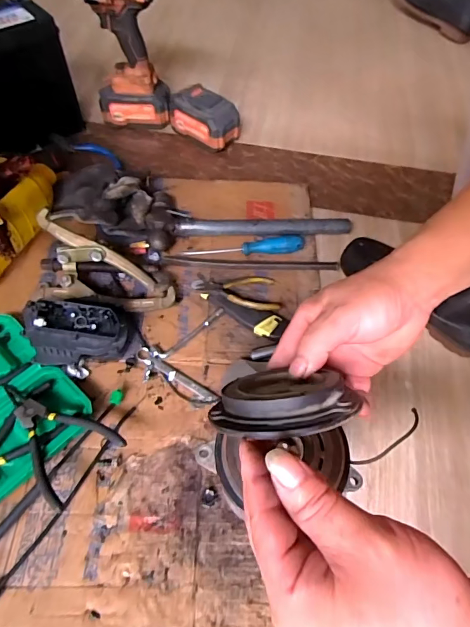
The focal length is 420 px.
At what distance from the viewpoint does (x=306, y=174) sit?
0.81 meters

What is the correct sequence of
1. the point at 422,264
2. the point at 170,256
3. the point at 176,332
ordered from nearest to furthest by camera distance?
the point at 422,264, the point at 176,332, the point at 170,256

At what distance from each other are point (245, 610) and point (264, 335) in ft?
1.04

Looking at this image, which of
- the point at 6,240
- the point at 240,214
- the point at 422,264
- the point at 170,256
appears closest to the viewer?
the point at 422,264

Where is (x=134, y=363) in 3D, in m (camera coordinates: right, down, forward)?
(-0.137, 0.068, 0.569)

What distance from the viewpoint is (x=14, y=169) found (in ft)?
1.99

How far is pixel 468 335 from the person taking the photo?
56.5 centimetres

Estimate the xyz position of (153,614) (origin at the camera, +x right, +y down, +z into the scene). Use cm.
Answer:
(-8.3, 30.9, 43.4)

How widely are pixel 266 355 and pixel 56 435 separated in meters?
0.28

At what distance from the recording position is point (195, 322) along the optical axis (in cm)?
60.8

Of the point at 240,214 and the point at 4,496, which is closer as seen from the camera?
the point at 4,496

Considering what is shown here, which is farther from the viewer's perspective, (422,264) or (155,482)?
(155,482)

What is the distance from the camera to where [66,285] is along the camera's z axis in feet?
1.95

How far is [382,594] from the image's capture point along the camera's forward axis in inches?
6.66

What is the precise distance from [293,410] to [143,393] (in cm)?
34.7

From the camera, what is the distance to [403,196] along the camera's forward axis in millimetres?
792

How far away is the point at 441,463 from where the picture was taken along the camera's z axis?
0.52 m

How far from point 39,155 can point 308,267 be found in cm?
55.5

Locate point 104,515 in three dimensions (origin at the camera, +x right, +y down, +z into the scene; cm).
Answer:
(-14.9, 23.0, 48.1)

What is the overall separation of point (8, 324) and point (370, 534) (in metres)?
0.55

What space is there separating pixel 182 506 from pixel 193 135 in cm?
66.7

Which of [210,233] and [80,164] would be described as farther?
[80,164]

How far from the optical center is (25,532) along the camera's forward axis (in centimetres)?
47.0
